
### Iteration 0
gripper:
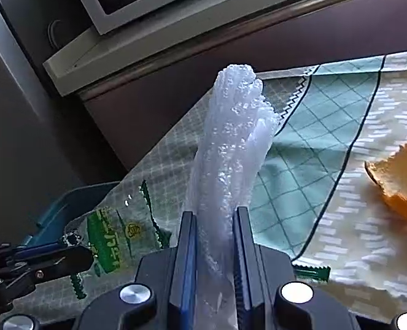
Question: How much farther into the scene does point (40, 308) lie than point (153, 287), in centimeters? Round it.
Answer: 21

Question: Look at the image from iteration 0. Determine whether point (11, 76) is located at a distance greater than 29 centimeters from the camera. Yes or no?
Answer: yes

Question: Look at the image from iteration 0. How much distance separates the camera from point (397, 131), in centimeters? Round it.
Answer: 28


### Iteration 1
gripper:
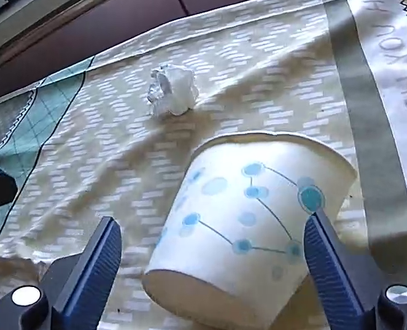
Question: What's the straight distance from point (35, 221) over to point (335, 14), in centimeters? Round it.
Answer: 30


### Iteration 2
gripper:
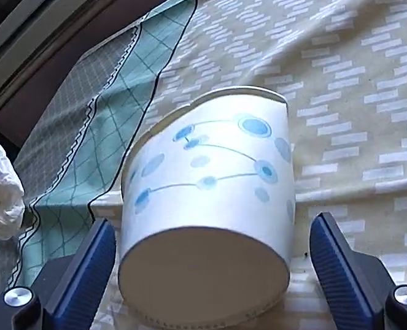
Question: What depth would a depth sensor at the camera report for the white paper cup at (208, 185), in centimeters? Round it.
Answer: 11

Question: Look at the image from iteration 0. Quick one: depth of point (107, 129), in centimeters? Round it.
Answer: 80

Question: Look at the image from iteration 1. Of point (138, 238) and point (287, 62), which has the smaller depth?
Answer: point (138, 238)

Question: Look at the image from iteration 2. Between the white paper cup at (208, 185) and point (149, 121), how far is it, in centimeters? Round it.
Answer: 17

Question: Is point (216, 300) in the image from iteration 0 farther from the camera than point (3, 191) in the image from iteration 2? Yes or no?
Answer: no

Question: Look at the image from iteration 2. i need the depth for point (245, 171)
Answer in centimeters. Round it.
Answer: 11

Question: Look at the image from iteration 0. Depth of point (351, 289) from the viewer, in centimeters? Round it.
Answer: 20

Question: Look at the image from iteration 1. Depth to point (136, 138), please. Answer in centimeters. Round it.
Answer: 28

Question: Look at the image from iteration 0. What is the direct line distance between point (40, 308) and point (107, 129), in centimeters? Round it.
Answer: 55

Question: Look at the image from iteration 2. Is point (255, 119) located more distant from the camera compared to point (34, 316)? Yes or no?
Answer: yes

